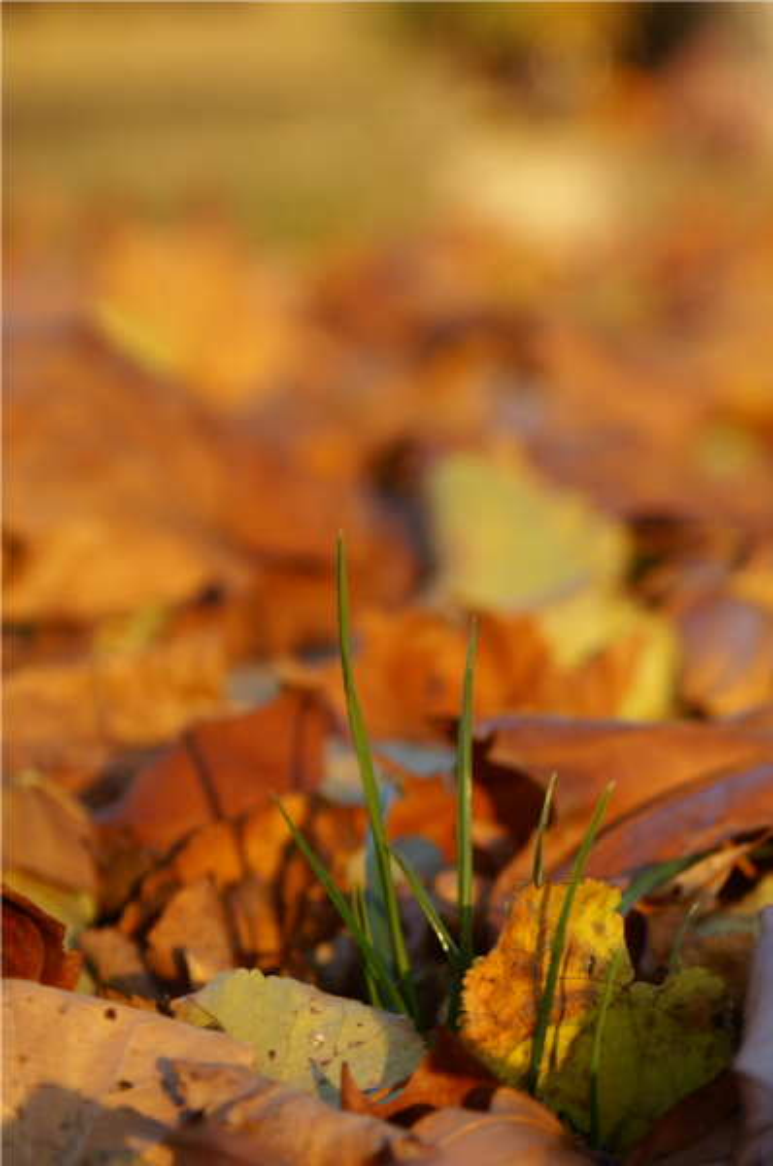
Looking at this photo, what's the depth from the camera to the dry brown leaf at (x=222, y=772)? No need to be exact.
The dry brown leaf at (x=222, y=772) sits about 41 centimetres away.
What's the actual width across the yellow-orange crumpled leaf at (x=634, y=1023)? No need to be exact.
4 centimetres or so.
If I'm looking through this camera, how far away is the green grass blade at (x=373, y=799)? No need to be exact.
Roughly 32 centimetres from the viewpoint.
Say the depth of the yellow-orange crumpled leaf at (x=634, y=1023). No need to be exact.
That's 31 centimetres.
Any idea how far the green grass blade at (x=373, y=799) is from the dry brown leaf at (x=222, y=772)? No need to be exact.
approx 10 centimetres
